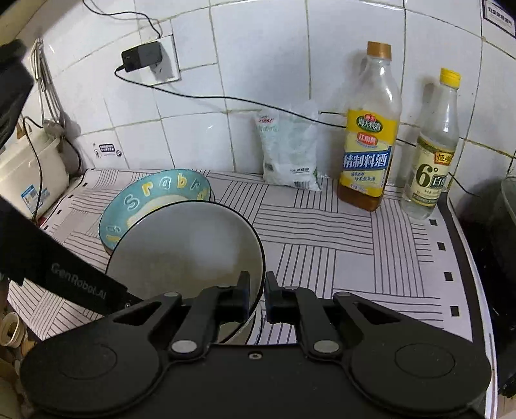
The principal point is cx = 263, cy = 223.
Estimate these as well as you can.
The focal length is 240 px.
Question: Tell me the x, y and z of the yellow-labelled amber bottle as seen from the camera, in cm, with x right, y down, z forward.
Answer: (15.2, -15.8, 26.0)

